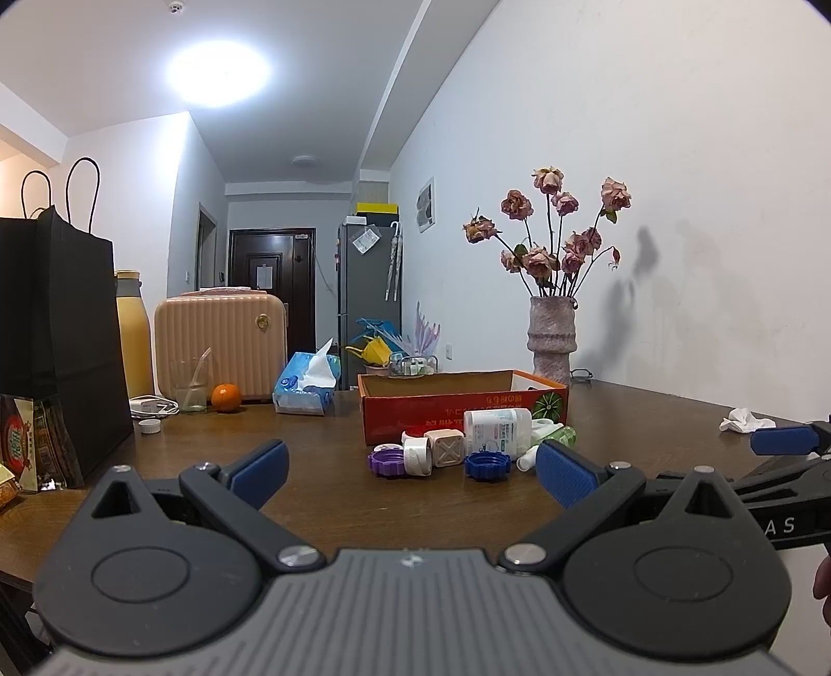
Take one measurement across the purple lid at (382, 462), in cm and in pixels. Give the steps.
Real span ≈ 4.1 cm
Opposite edges: (367, 462), (403, 462)
Span in the image = 403 - 367 = 36 px
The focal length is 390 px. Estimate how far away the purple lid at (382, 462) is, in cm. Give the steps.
Distance = focal length × real span / span in the image = 390 × 4.1 / 36 = 44.4 cm
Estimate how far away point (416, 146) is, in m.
2.97
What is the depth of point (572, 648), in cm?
3.6
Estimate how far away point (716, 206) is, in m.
0.63
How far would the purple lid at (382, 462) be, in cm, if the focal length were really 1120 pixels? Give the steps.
Distance = focal length × real span / span in the image = 1120 × 4.1 / 36 = 127.6 cm
